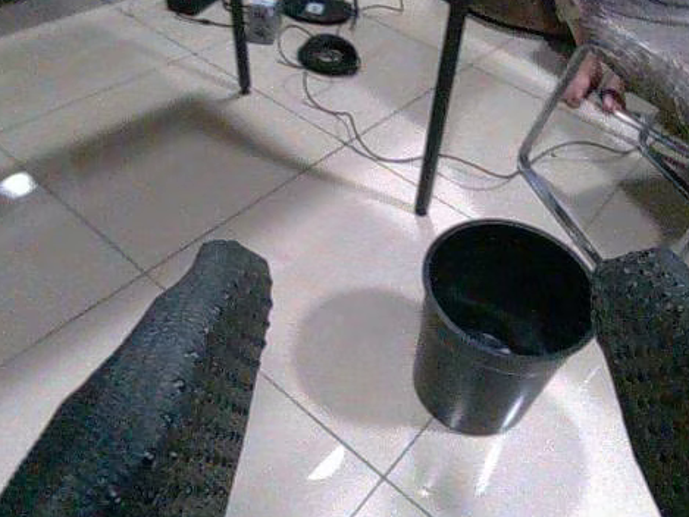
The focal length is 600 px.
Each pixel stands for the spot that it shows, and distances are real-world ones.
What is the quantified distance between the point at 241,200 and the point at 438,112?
17.35 inches

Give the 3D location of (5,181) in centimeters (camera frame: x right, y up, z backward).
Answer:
(-67.0, 15.5, -122.6)

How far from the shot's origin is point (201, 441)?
72 millimetres

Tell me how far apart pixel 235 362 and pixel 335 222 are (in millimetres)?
1108

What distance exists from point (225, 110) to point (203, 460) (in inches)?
55.25

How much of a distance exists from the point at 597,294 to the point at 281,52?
62.67 inches

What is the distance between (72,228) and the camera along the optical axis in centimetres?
115.4

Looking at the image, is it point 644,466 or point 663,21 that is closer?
point 644,466

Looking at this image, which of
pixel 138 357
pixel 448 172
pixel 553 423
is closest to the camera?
pixel 138 357

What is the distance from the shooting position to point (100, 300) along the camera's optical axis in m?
1.052

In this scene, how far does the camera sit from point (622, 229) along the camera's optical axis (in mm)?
1230

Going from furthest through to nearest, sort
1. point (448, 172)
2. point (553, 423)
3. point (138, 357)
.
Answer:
point (448, 172) → point (553, 423) → point (138, 357)

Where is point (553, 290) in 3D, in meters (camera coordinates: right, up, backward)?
(0.311, -0.047, -0.871)

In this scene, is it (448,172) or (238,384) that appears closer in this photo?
(238,384)

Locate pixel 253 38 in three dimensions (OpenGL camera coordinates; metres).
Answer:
(-0.249, 0.604, -1.623)

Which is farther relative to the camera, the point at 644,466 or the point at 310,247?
the point at 310,247

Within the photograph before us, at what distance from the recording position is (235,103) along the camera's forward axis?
142.4 cm

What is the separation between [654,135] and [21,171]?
4.673 feet

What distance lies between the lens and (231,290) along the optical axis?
8.5 centimetres

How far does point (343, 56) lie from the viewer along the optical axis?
1557 mm

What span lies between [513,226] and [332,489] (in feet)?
1.499

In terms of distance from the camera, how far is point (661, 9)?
1003 millimetres

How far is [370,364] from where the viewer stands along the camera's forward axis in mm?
994
